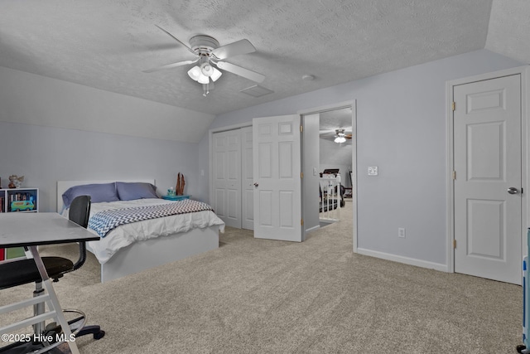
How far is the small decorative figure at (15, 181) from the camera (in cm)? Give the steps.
Edge pixels: (8, 178), (24, 178)
Real span: about 22.3 cm
Span in pixels = 24 - 8 = 16 px
Focal length: about 250 px
Depth = focal length * real span / span in pixels = 250 * 22.3 / 16 = 348.4 cm
